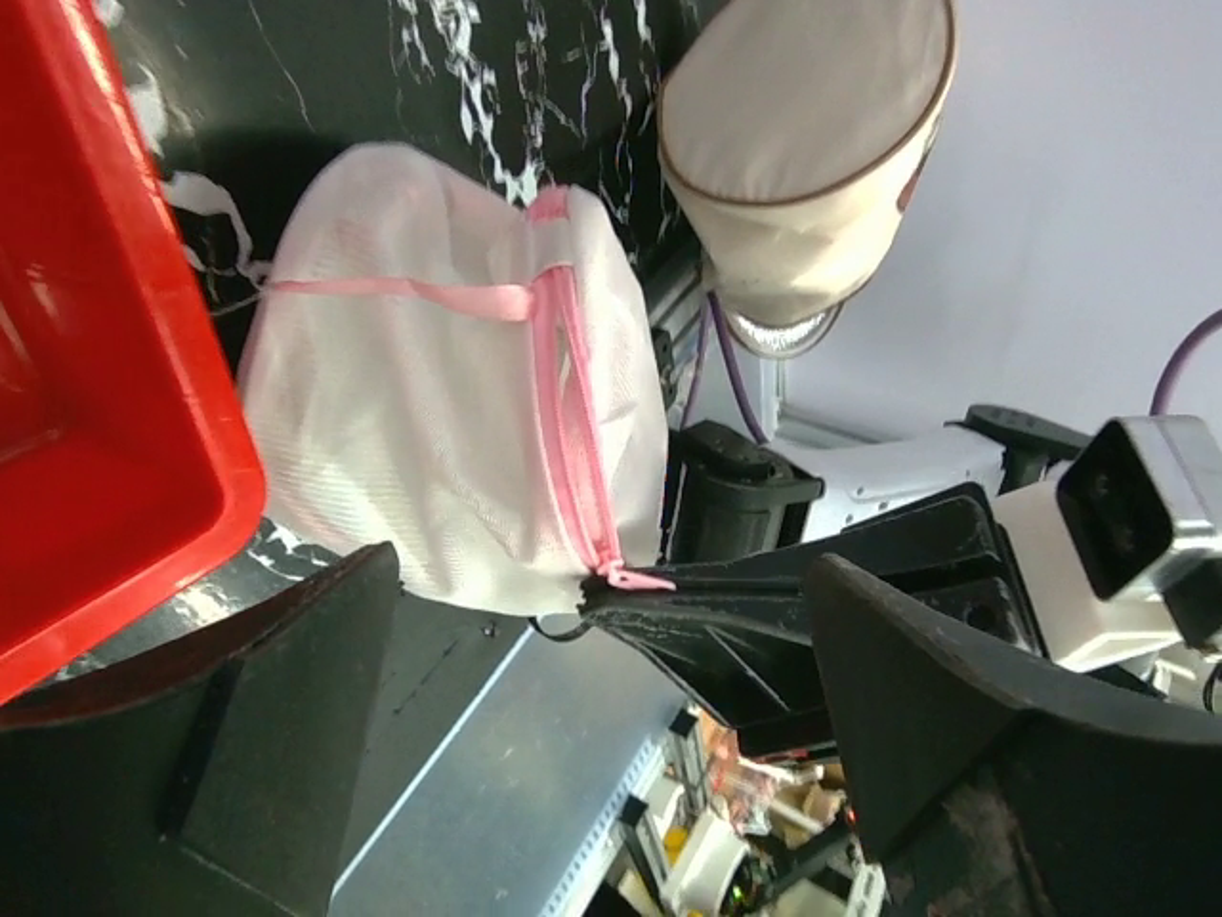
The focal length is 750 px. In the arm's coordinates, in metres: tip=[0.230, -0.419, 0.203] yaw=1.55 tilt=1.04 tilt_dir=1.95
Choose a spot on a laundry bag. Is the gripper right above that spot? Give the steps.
Laundry bag: pixel (799, 109)
Spot straight below the gripper: (260, 422)
Error right in the image ~ 0.313 m
Error up in the image ~ 0.060 m
Image right, in the arm's axes = (cos(yaw), sin(yaw)) = (cos(1.55), sin(1.55)) = (0.021, 1.000)
Image up, in the arm's axes = (-sin(yaw), cos(yaw)) = (-1.000, 0.021)
Move = error right * image right + error up * image up = 0.313 * (0.021, 1.000) + 0.060 * (-1.000, 0.021) = (-0.053, 0.314) m
Target = tip + move = (0.230, -0.419) + (-0.053, 0.314) = (0.177, -0.105) m
Length of the move = sqrt((-0.053)**2 + 0.314**2) = 0.318 m
Lined up (within 0.02 m)? 0.318 >= 0.02, so no
